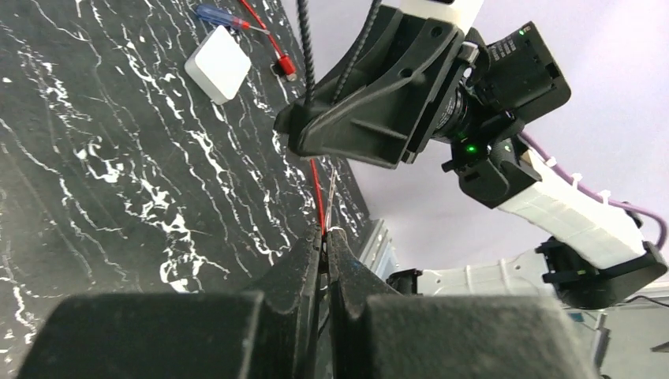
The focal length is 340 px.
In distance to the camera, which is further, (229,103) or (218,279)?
(229,103)

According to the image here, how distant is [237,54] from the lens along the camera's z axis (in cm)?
49.9

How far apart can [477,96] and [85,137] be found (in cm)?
34.6

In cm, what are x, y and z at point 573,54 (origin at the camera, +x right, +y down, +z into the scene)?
(44.1, -24.8, 60.6)

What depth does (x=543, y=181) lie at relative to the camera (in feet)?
1.106

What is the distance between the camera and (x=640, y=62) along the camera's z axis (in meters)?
0.576

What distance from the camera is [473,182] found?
1.096ft

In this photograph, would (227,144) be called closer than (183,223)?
No

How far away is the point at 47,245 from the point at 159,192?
0.113 meters

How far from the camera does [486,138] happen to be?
297 mm

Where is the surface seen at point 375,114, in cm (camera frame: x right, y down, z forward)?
(3.1, -5.0, 22.0)

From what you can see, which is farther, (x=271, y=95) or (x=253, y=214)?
(x=271, y=95)

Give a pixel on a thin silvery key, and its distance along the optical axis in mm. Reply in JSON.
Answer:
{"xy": [330, 201], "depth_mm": 662}

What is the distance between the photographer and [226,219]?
1.425ft

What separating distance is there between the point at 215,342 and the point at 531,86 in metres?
0.290

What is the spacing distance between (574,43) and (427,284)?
0.503 metres

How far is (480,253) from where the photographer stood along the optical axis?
838mm

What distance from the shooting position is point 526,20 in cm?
61.4
